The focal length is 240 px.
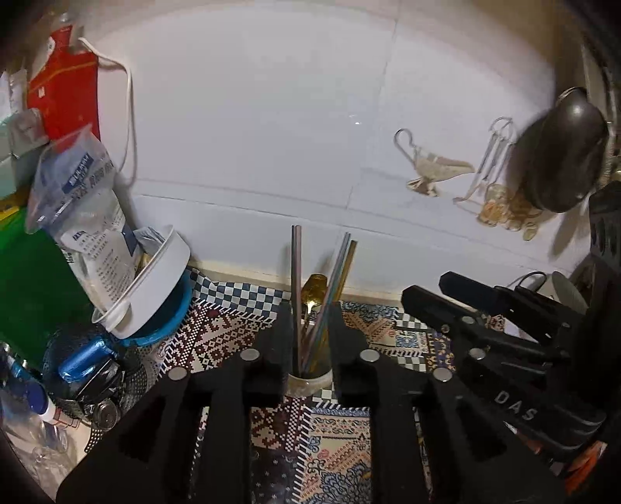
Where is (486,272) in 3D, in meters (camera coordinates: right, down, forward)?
(0.365, 0.048, 0.398)

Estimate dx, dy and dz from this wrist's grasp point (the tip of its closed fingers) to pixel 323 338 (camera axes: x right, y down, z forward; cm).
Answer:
(1.6, 8.2, 16.7)

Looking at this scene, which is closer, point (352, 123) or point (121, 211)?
point (352, 123)

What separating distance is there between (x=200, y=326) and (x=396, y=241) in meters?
0.35

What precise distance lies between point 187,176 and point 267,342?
306mm

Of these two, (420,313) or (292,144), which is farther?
(292,144)

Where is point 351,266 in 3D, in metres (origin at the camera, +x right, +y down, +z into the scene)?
(0.068, 0.028, 0.402)

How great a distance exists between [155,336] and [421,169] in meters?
0.44

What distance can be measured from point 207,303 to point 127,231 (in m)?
0.19

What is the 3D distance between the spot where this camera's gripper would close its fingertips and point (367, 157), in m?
0.23

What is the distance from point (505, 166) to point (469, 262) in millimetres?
197

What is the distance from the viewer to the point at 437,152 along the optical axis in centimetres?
26.3

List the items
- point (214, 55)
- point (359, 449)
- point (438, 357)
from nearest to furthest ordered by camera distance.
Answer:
point (214, 55) < point (359, 449) < point (438, 357)

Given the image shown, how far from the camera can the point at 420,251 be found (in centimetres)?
37.3

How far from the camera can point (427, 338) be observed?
1.377ft

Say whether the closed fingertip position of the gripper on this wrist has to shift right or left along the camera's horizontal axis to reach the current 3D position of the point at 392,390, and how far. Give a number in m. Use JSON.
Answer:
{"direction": "right", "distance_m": 0.025}

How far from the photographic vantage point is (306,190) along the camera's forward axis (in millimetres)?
315

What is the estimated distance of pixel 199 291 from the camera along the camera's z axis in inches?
15.68

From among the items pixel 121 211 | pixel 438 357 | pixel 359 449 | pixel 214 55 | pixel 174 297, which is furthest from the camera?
pixel 438 357

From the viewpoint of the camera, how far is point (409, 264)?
15.43 inches

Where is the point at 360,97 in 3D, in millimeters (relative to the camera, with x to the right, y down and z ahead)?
(57, -175, 231)

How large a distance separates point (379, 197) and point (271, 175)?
15.1cm

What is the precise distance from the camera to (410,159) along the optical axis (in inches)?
10.86

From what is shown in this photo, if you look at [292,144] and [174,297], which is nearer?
[292,144]

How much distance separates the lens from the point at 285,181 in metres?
0.31

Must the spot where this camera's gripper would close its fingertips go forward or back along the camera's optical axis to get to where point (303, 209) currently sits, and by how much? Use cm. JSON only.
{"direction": "forward", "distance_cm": 20.5}

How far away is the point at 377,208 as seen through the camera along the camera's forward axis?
32.7 centimetres
